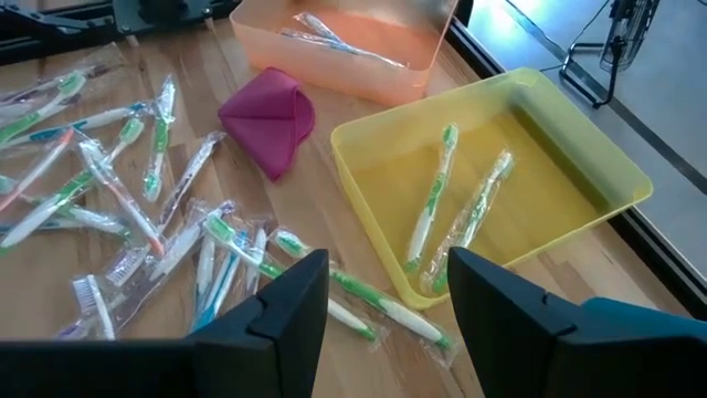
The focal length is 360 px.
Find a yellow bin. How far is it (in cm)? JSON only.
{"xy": [576, 181], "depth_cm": 38.9}
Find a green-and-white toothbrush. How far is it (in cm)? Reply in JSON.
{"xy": [166, 101], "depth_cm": 43.5}
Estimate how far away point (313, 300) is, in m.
0.08
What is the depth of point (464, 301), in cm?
9.1
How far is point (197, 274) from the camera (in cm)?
32.6
